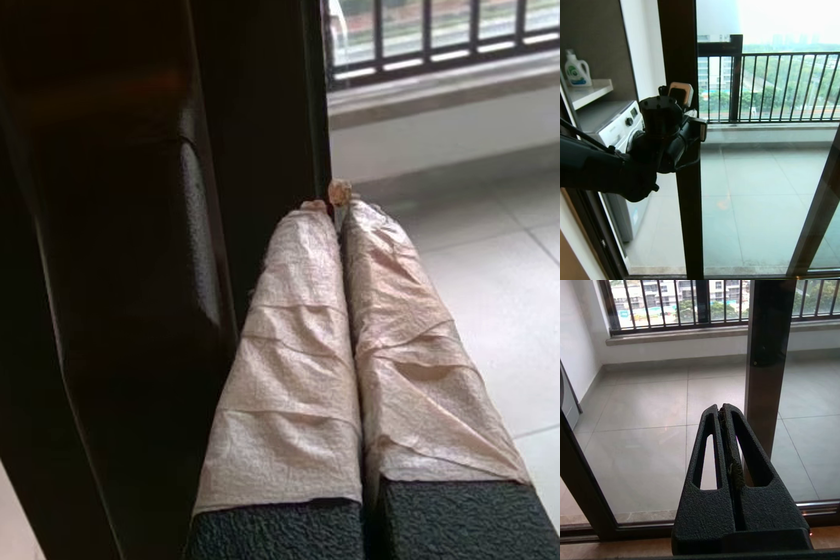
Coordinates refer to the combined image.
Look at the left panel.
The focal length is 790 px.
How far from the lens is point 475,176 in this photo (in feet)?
6.763

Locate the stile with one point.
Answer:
(94, 190)

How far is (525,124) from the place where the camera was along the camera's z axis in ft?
7.022

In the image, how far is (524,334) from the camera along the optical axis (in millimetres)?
1640

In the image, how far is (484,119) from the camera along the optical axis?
2.075m
